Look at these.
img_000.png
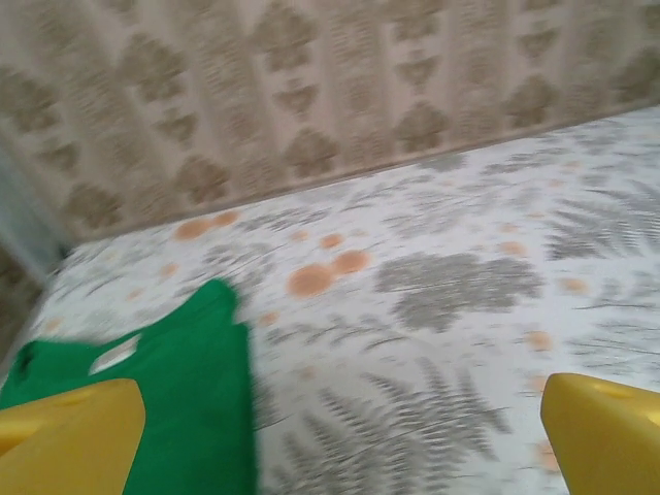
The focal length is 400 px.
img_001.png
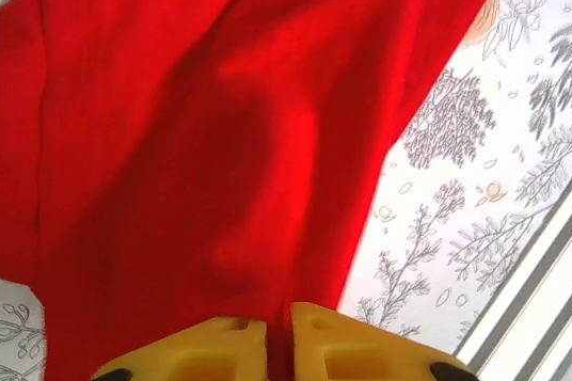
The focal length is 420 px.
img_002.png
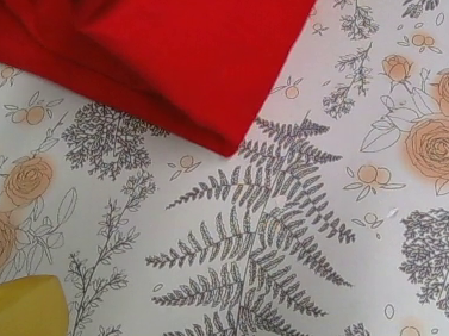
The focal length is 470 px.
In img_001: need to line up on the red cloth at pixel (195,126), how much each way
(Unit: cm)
left: 3.2 centimeters; up: 1.6 centimeters
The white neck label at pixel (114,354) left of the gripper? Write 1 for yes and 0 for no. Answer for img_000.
1
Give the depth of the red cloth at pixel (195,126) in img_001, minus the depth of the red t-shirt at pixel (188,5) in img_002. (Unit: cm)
-7.0 centimeters
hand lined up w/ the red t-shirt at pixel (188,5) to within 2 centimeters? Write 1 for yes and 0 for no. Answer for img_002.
0
